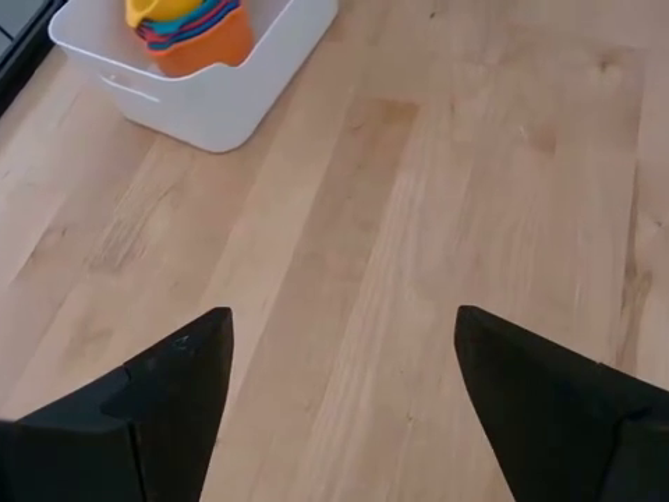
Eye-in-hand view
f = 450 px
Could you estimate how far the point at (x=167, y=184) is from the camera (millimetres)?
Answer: 322
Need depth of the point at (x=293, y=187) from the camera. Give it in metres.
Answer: 0.309
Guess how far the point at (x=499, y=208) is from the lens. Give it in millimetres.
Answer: 285
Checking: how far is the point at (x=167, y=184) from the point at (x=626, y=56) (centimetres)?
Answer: 33.6
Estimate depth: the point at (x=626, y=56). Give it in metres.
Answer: 0.326
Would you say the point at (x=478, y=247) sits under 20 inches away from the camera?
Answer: yes
